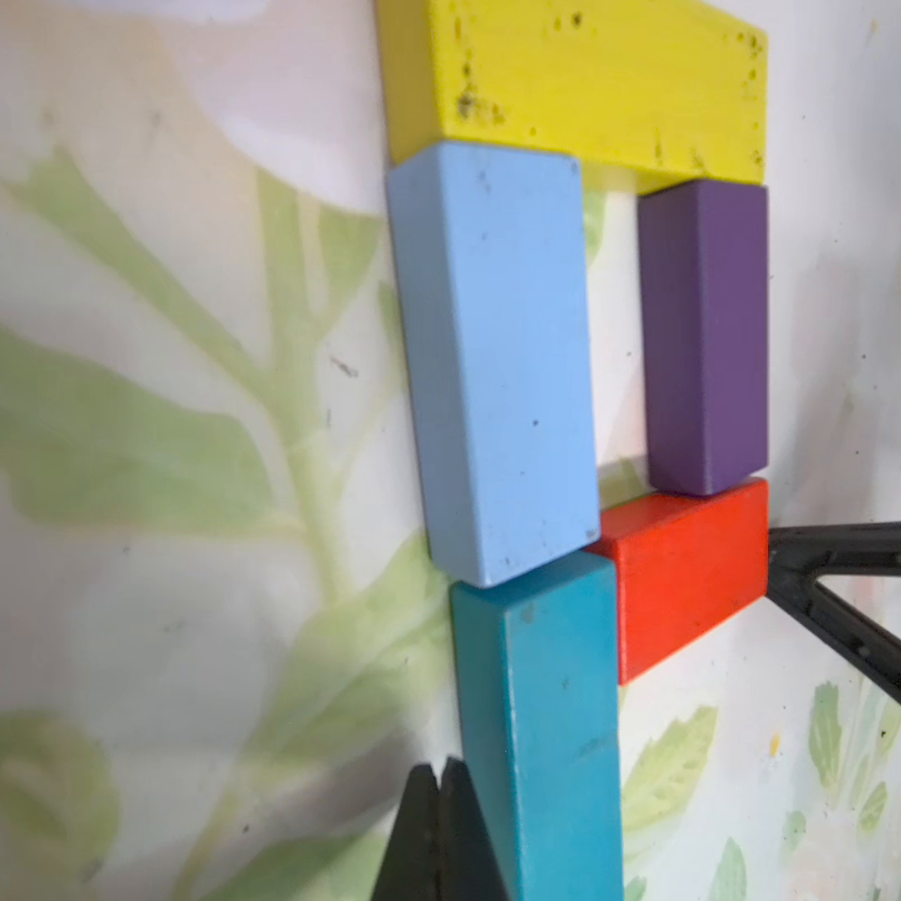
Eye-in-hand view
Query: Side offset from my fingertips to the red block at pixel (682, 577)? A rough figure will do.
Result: 0.05 m to the right.
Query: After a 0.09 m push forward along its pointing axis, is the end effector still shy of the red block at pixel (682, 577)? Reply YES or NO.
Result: NO.
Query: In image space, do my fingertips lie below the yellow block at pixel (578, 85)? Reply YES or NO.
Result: YES.
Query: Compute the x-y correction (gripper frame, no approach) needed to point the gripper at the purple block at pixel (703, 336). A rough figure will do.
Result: 0.05 m to the right / 0.06 m up.
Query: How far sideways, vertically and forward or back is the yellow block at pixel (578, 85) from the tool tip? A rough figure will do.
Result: 0.02 m to the right / 0.10 m up / 0.04 m forward.
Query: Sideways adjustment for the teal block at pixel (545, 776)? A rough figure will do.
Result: 0.02 m to the right.
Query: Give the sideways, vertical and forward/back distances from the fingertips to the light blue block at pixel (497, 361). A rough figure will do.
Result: 0.01 m to the right / 0.06 m up / 0.02 m forward.
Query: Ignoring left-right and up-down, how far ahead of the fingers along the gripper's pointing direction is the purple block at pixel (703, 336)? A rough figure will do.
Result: 0.06 m.
